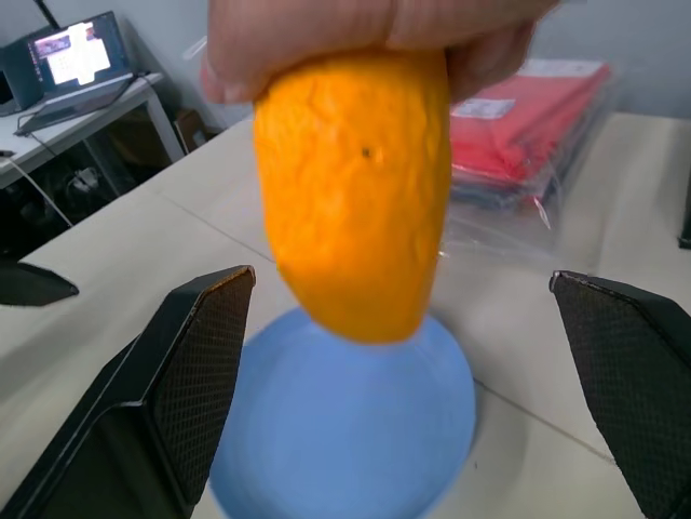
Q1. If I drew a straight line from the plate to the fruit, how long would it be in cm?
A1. 24.8

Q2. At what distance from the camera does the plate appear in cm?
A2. 30.0

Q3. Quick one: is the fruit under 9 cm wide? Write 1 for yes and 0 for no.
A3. 1

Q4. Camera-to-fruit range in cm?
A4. 9.3

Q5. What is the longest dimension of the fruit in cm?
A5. 6.9

